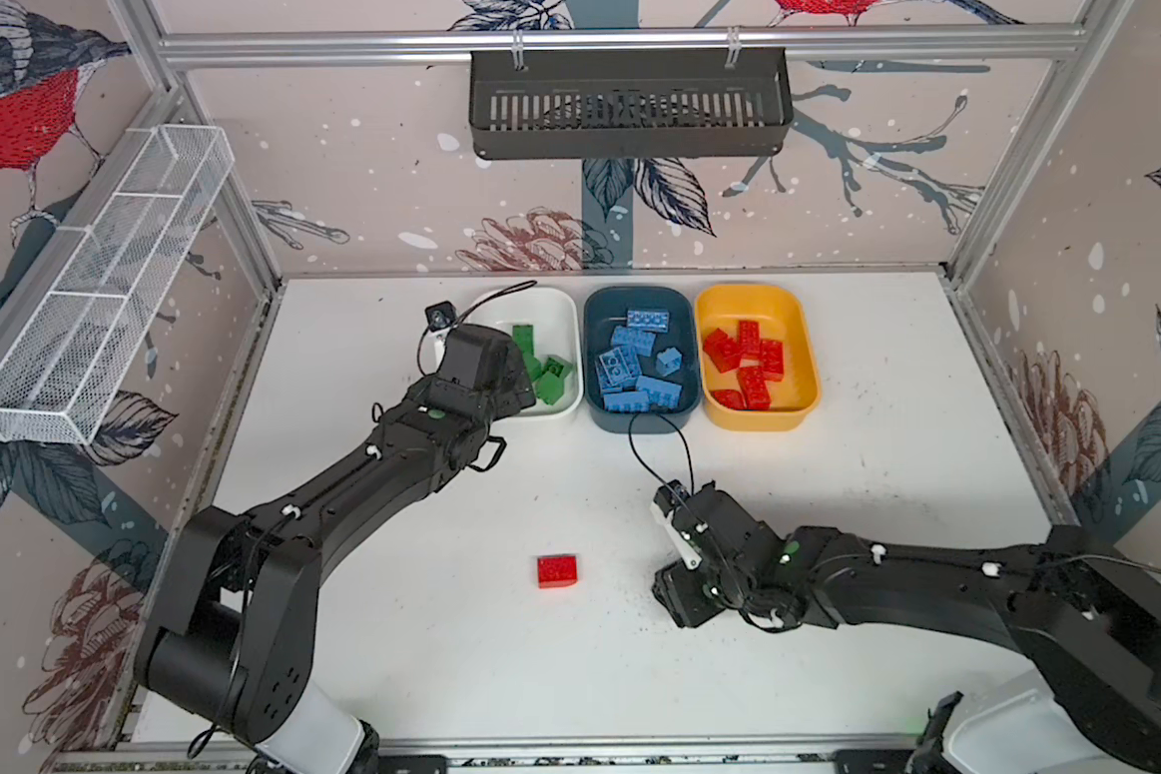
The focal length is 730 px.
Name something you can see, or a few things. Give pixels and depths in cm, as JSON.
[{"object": "red lego", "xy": [555, 571], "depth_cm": 89.3}, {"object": "blue lego upper pile", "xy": [659, 322], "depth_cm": 115.1}]
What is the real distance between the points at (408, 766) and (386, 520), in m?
0.35
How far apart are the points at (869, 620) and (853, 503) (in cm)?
39.7
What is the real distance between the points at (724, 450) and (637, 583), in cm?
24.1
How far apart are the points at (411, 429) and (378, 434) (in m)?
0.03
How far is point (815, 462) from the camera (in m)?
1.01
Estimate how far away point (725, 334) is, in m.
1.12
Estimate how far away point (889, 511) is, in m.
0.96
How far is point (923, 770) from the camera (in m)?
0.67
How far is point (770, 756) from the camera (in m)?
0.78
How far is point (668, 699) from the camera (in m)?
0.82
